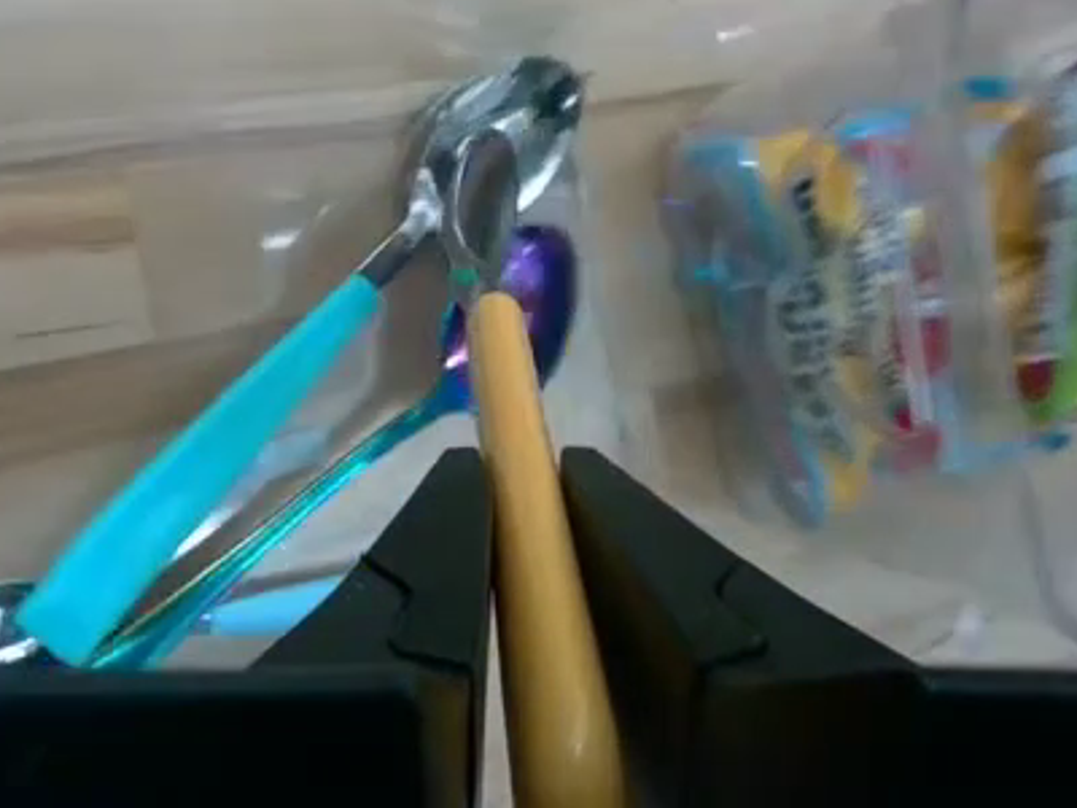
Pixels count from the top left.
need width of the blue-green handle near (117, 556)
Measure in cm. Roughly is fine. 2 centimetres
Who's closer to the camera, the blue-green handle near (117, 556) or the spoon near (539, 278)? the blue-green handle
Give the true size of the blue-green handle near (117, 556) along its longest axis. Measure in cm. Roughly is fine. 11 centimetres
